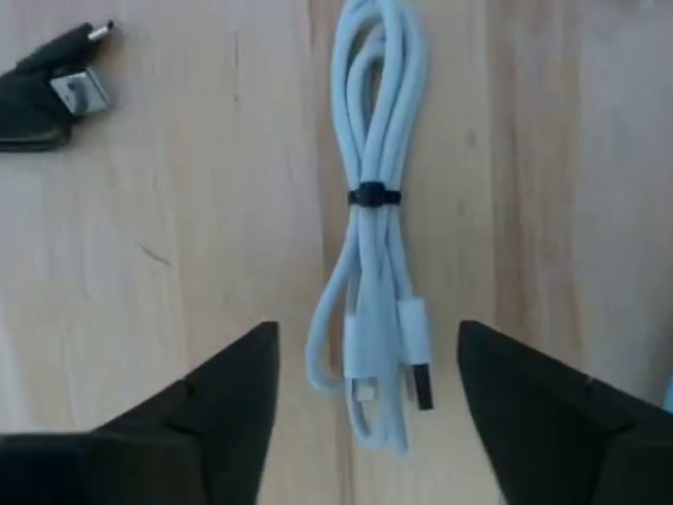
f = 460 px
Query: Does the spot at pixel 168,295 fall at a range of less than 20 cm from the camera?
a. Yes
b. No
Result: a.
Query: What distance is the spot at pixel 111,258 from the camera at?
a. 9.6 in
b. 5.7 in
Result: b.
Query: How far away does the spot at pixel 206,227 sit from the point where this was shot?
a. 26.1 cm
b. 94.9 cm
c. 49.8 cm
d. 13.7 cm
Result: d.
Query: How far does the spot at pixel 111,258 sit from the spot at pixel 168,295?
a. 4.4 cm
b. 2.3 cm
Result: b.
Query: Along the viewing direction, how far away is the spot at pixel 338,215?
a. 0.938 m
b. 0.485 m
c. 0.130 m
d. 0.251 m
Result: c.
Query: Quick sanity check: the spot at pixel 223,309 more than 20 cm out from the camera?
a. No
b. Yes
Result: a.
